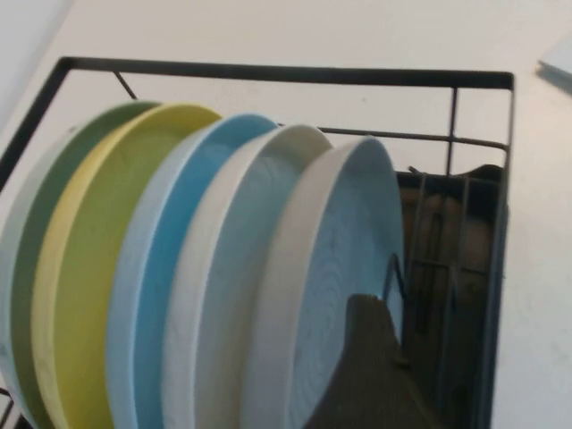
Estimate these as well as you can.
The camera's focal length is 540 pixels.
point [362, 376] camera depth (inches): 3.3
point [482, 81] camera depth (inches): 13.4
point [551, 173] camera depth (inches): 16.3
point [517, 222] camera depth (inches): 15.9
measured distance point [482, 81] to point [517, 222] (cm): 11.8
